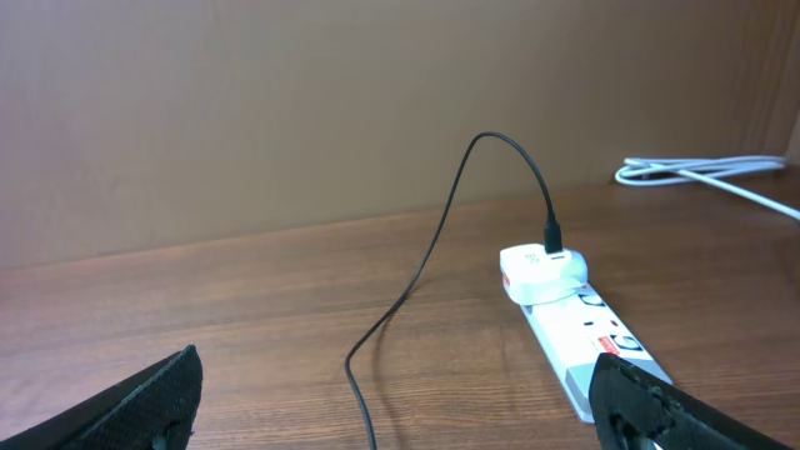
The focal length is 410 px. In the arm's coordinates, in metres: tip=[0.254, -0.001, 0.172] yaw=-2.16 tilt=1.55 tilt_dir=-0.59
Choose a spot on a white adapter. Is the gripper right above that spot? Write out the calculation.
White adapter: at (543, 270)
Spot straight below the gripper: below the image
Offset right in the image ≈ 0.106 m
Offset up in the image ≈ 0.223 m
Image right, in the arm's axes = (cos(yaw), sin(yaw)) = (cos(-2.16), sin(-2.16)) = (-0.556, -0.831)
Image up, in the arm's axes = (-sin(yaw), cos(yaw)) = (0.831, -0.556)
Move = offset right × image right + offset up × image up = 0.106 × (-0.556, -0.831) + 0.223 × (0.831, -0.556) = (0.126, -0.212) m
Goal = tip + move = (0.254, -0.001) + (0.126, -0.212) = (0.380, -0.213) m
Length of the move = √(0.126² + (-0.212)²) = 0.247 m
Lined up (within 0.02 m)? 0.247 ≥ 0.02, so no
